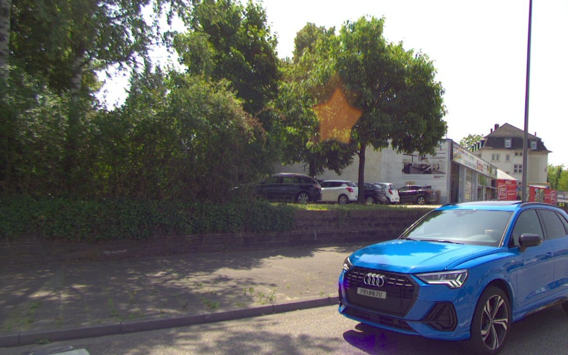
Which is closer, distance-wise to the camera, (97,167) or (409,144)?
(97,167)

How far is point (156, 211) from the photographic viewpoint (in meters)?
11.2

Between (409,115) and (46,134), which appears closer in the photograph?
(46,134)

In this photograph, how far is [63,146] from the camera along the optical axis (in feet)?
34.3

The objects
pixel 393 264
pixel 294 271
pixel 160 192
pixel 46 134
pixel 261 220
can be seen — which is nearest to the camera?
pixel 393 264

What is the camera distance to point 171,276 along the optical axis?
836 centimetres

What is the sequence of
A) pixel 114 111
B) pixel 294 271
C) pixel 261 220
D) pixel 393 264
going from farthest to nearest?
pixel 261 220, pixel 114 111, pixel 294 271, pixel 393 264

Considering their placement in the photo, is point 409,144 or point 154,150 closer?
point 154,150

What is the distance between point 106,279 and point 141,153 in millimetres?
3744

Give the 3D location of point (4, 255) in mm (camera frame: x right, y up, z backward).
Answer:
(-5704, -1567, -9574)

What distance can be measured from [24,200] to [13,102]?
6.38 ft

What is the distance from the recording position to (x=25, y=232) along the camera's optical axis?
980cm

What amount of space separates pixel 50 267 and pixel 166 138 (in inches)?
149

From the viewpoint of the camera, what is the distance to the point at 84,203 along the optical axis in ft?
34.5

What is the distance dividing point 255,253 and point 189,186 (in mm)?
2594

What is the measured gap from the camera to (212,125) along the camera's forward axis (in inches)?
466

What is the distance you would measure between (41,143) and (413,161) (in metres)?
33.2

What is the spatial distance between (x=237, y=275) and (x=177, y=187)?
443cm

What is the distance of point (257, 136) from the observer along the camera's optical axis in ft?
46.3

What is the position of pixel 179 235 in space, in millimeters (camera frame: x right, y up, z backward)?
(-2652, -1445, -11586)

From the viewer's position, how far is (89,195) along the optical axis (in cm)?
1106

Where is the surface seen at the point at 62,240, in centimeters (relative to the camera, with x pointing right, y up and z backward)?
(-483, -135, -1017)

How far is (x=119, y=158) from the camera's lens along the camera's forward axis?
35.3ft
